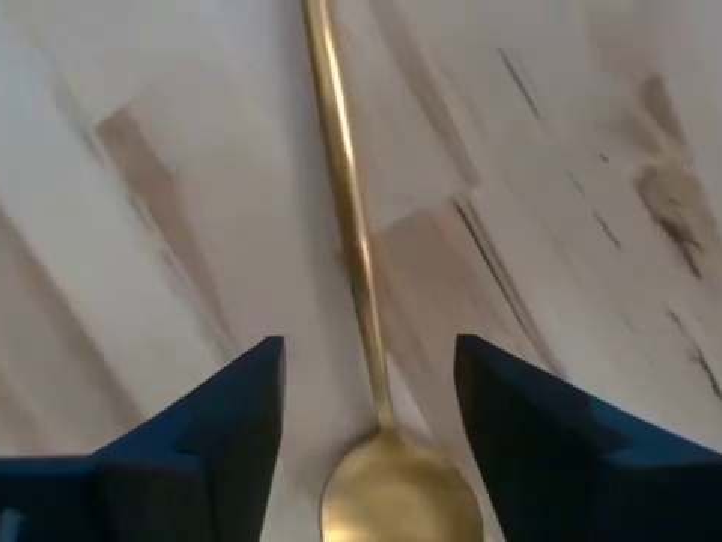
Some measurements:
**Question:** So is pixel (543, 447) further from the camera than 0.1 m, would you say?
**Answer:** No.

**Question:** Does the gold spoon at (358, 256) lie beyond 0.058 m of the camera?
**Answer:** Yes.

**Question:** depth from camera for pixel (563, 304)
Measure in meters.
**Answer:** 0.137 m.

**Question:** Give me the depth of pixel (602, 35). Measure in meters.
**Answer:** 0.117 m.

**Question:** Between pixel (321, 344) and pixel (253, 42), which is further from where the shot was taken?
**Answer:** Pixel (321, 344).

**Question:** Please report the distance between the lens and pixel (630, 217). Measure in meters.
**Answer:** 0.128 m.

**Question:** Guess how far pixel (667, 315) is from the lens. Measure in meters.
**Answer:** 0.134 m.

